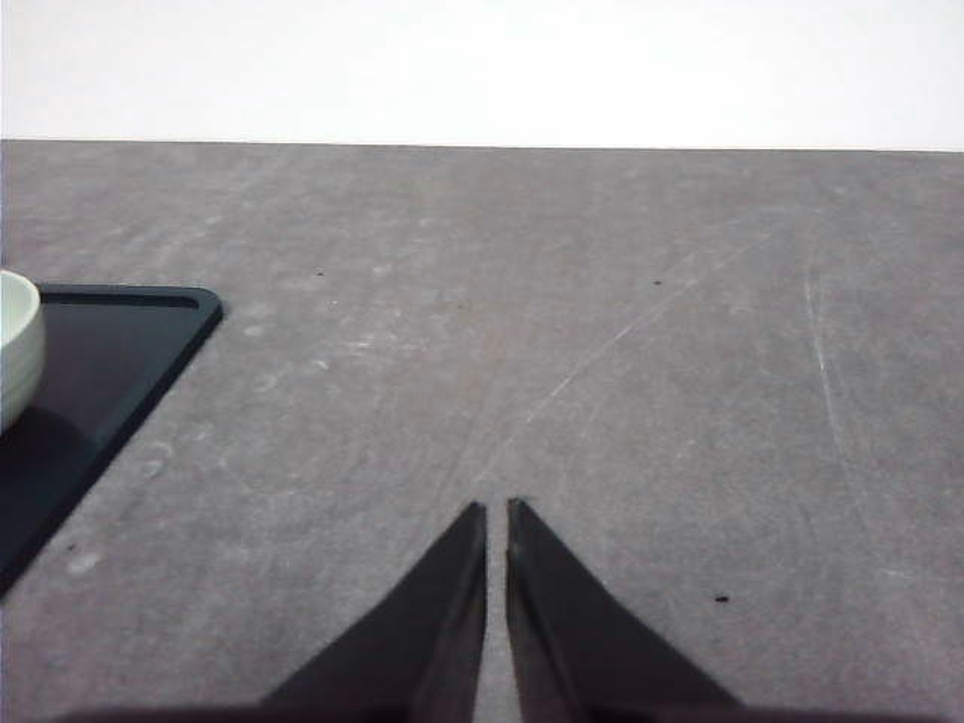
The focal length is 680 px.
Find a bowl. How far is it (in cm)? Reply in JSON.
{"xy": [24, 323], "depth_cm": 28.8}
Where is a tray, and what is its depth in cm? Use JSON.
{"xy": [122, 342], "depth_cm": 38.4}
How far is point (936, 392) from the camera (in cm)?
35.0
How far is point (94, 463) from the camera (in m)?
0.300
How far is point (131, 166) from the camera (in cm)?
65.1
